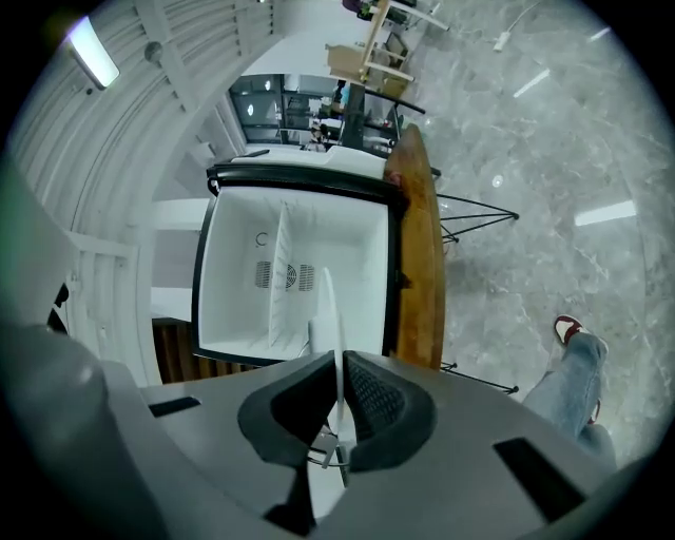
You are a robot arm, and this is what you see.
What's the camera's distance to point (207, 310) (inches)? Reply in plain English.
16.2 inches.
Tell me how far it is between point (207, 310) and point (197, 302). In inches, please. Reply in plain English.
I get 1.6 inches.
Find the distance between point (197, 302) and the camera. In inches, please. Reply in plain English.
It's about 15.4 inches away.
